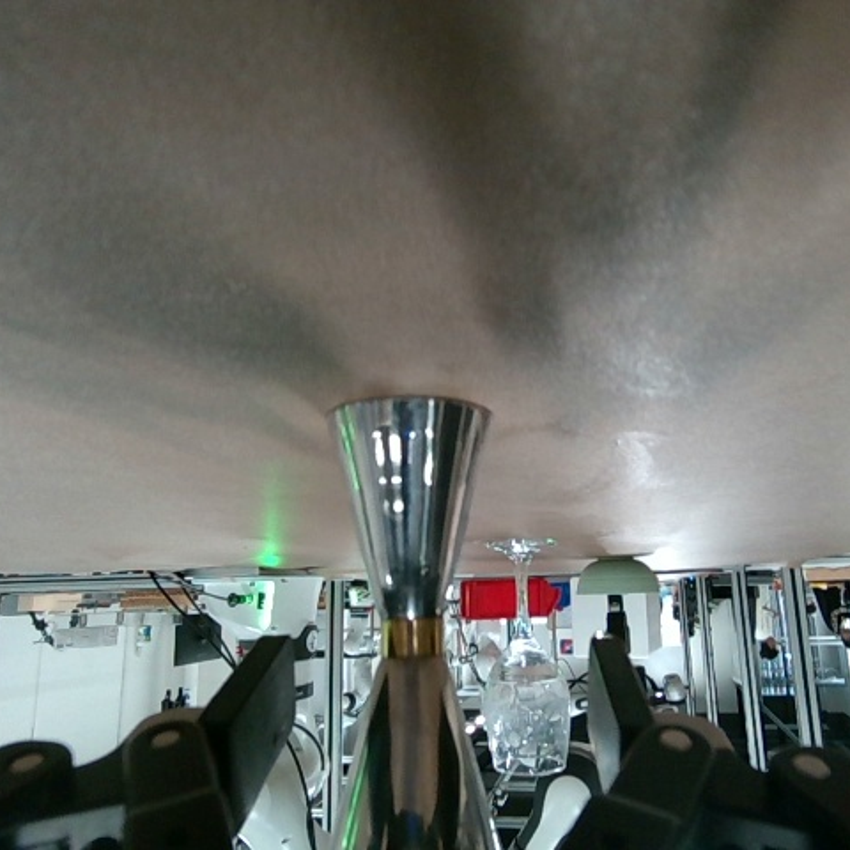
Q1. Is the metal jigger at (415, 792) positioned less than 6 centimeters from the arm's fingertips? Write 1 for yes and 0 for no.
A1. 1

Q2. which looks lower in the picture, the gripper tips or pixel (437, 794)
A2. pixel (437, 794)

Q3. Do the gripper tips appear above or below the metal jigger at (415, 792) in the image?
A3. above

